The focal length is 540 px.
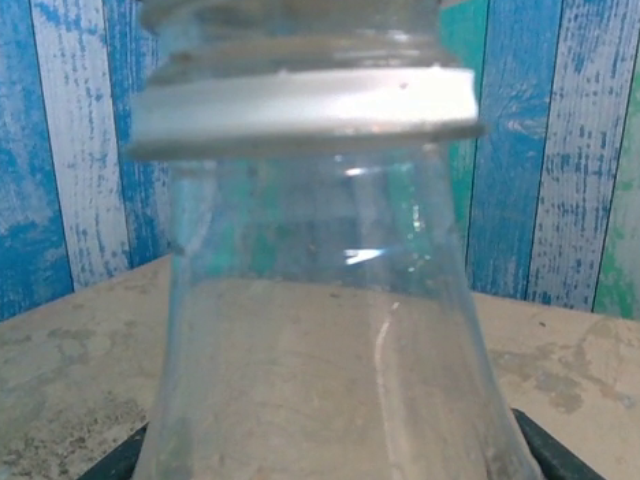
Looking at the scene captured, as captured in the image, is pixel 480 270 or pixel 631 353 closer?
pixel 631 353

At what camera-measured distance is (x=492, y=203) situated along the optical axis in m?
0.68

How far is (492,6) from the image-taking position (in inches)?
24.39

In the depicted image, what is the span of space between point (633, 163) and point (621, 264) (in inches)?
4.75

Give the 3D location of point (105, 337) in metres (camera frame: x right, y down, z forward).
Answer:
(-0.210, 0.096, 0.527)

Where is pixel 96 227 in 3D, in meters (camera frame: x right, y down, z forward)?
(-0.279, -0.015, 0.675)

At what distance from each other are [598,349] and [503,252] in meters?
0.20

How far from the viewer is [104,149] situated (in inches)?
26.51

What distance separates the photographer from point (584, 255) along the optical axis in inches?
25.27

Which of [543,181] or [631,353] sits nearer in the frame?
[631,353]

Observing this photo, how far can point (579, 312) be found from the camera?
23.45 inches

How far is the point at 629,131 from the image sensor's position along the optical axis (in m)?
0.59

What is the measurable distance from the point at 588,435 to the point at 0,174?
59.6 centimetres

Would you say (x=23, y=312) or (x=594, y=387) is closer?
(x=594, y=387)

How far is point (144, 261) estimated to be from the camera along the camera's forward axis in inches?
29.62

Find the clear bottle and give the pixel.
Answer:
(332, 376)

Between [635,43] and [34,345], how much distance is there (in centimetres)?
68.6

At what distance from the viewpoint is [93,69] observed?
64.7 centimetres
